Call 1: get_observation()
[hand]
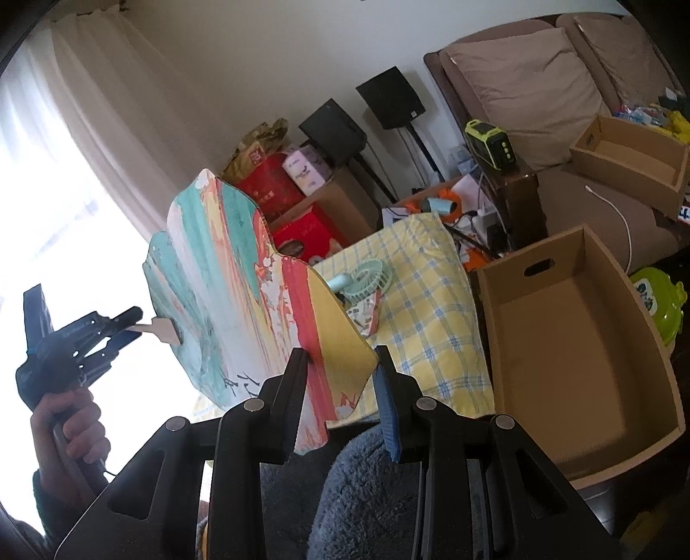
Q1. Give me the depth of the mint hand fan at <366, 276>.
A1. The camera is 41cm from the mint hand fan at <366, 276>.

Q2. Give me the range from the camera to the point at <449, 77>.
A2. About 72cm.

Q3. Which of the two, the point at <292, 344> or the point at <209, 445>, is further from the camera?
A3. It would be the point at <292, 344>.

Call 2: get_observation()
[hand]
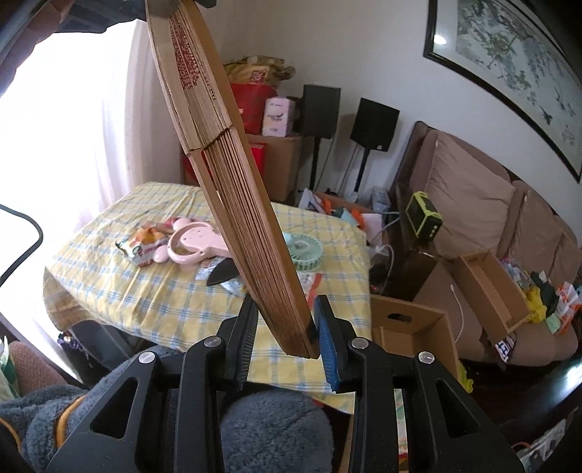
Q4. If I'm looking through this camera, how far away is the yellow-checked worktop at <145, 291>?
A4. About 27cm.

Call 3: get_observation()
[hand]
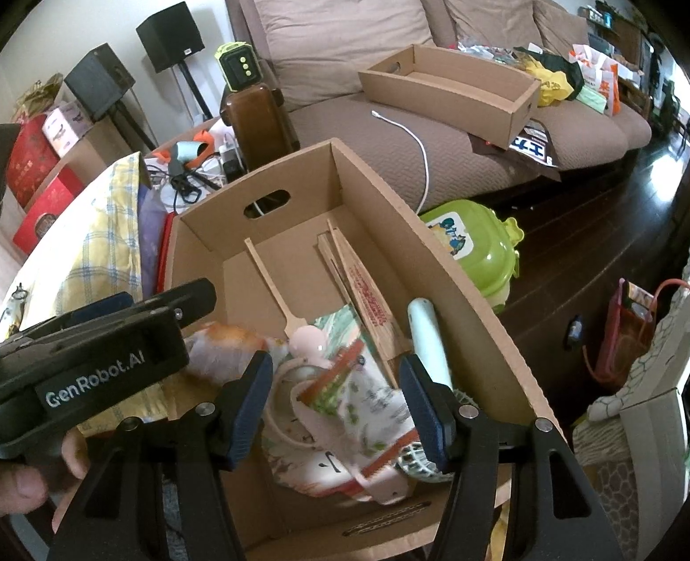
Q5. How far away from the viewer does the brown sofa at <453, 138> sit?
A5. The depth is 44cm.

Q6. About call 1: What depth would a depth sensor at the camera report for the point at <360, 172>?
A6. About 108cm.

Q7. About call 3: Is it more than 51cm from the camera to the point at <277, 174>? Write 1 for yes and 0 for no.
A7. 0

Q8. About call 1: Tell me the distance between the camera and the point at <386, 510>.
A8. Its depth is about 14cm.

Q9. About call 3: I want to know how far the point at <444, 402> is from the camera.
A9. 8cm from the camera.

